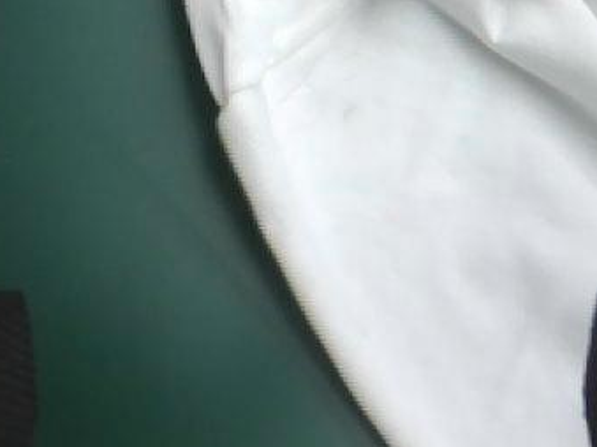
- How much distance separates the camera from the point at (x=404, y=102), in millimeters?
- 263 mm.
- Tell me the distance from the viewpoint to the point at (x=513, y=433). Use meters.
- Close to 0.252 m.
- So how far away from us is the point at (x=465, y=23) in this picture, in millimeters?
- Somewhere near 268 mm.
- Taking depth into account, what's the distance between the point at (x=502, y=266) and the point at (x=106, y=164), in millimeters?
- It comes to 118 mm.
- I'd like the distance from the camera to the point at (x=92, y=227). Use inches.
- Close to 9.3 in.
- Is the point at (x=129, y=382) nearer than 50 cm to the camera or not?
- yes
